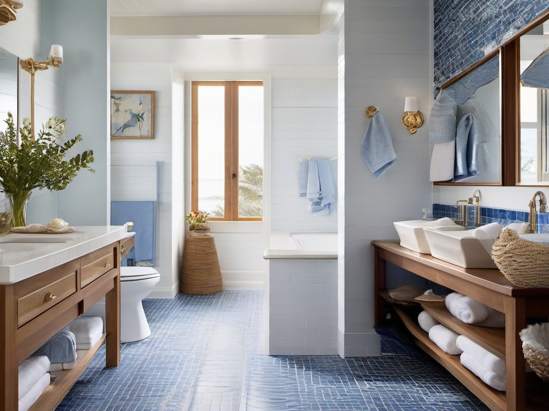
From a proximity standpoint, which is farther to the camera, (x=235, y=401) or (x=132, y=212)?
(x=132, y=212)

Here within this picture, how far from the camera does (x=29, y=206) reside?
2.67m

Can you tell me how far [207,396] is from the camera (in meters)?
2.39

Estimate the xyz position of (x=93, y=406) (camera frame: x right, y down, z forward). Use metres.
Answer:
(-0.90, 1.00, 2.21)

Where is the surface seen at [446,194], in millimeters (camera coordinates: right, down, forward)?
(1093, -70, 2820)

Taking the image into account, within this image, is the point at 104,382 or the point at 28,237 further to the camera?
the point at 104,382

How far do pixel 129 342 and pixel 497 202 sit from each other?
101 inches

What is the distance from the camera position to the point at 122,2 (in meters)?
3.18

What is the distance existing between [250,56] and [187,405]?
3176 millimetres

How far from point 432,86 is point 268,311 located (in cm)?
184

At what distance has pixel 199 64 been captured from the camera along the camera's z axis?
14.9 ft

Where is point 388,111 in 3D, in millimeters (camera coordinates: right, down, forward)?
(755, -627, 2949)

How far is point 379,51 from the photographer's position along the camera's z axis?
115 inches

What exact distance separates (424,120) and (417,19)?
2.19 feet

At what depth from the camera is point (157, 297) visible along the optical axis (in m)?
4.50

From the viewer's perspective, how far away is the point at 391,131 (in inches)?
116

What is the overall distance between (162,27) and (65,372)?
258 centimetres

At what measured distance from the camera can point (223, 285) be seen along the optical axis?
16.3 ft

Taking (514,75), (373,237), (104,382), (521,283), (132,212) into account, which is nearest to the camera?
(521,283)

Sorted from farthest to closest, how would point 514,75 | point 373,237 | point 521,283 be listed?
point 373,237 → point 514,75 → point 521,283

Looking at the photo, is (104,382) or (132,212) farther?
(132,212)

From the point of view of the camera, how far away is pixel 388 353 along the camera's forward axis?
2949mm

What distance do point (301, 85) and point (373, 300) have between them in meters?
2.69
